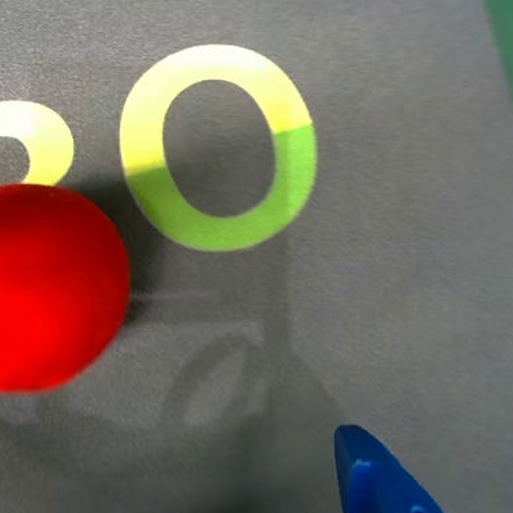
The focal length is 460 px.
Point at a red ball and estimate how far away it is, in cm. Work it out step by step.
Location: (19, 292)
Edges: (19, 184), (19, 391)
Size in pixels = 391 - 184 = 207 px
Physical size ≈ 3.3 cm
Depth = focal length * physical size / size in pixels = 460 * 3.3 / 207 = 7.3 cm
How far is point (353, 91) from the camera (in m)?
0.104
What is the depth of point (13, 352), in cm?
7.0
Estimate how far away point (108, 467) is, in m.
0.096
